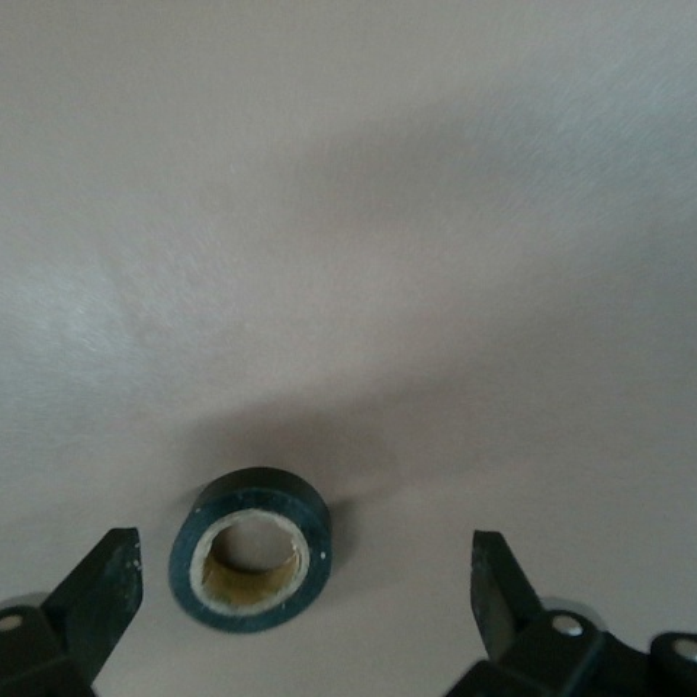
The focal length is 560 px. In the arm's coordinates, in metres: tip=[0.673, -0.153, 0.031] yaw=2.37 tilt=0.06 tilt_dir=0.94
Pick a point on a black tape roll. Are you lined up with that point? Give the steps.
Black tape roll: pixel (253, 549)
Going straight down, the gripper lands at: (308, 545)
Gap right in the image ≈ -0.020 m
Gap up in the image ≈ -0.010 m
Image right, in the arm's axes = (cos(yaw), sin(yaw)) = (cos(2.37), sin(2.37)) = (-0.717, 0.697)
Image up, in the arm's axes = (-sin(yaw), cos(yaw)) = (-0.697, -0.717)
Move = gap right · image right + gap up · image up = -0.020 · (-0.717, 0.697) + (-0.010) · (-0.697, -0.717) = (0.021, -0.007) m
New position = tip + move = (0.673, -0.153) + (0.021, -0.007) = (0.694, -0.160) m
Length of the move = √(0.021² + (-0.007)²) = 0.022 m
Lined up (within 0.02 m)? 0.022 ≥ 0.02, so no
